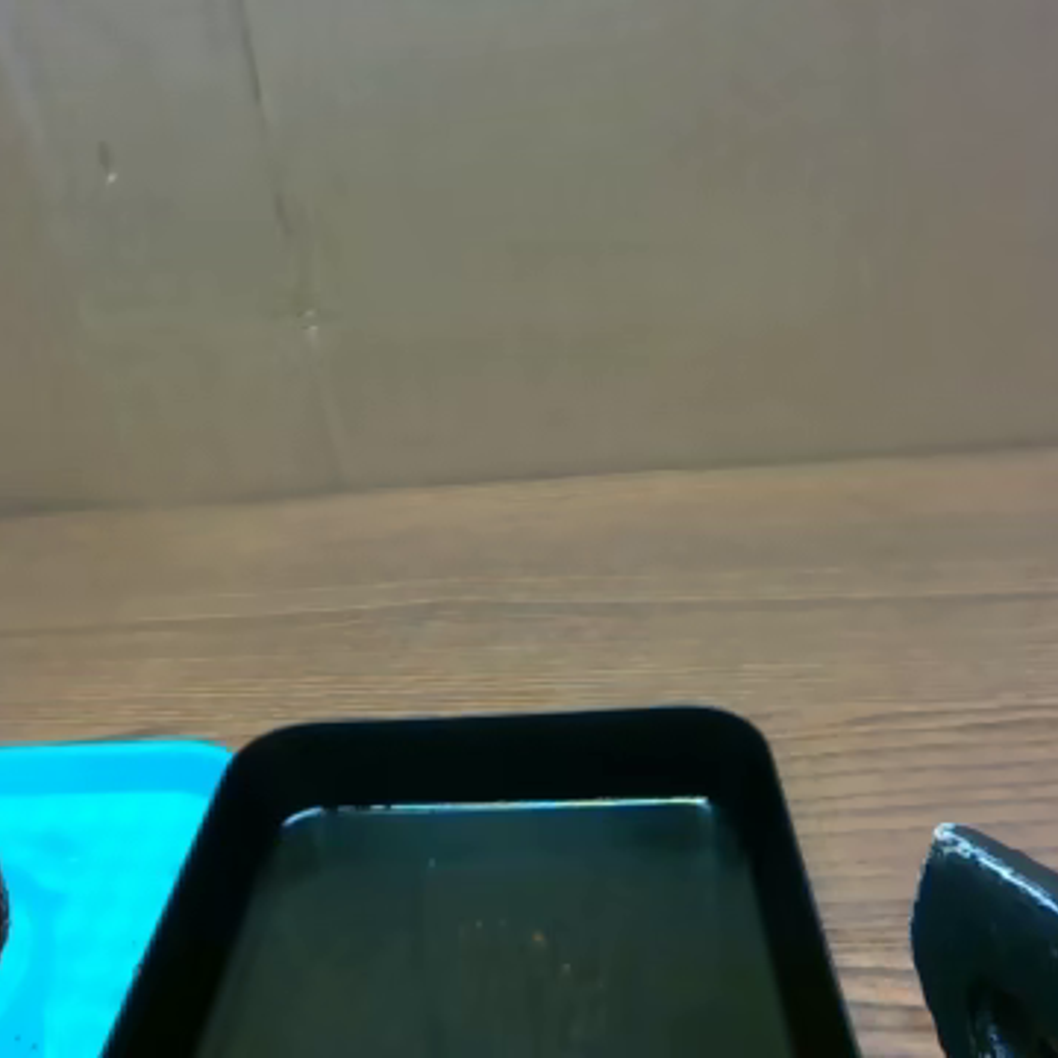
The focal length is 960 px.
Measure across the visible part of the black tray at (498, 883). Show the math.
Actual size ≈ 18.8 cm
Opposite edges: (177, 883), (806, 883)
Size in the image = 806 − 177 = 629 px
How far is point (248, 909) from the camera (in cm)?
32.4
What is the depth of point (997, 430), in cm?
58.3
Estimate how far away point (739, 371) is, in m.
0.583
